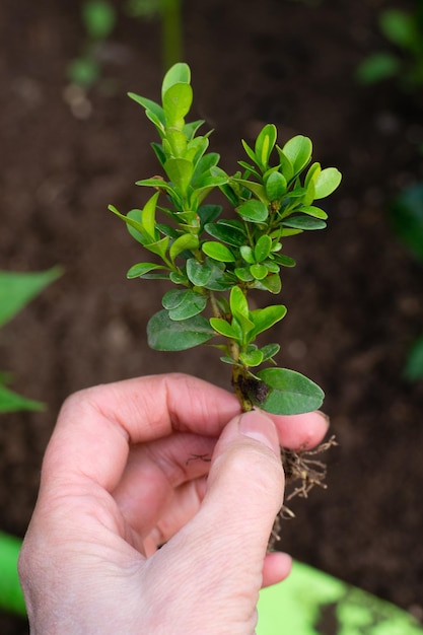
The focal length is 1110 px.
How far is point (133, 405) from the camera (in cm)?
38.0
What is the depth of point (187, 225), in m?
0.31
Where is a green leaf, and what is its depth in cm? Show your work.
Position in the image: (289, 392)
Endpoints: (256, 373), (322, 403)
Apparent span = sqrt((322 - 256)^2 + (403 - 373)^2) = 72 px
True span ≈ 2.1 cm
Depth = focal length * true span / apparent span = 1110 * 2.1 / 72 = 32.4 cm
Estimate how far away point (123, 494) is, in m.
0.39
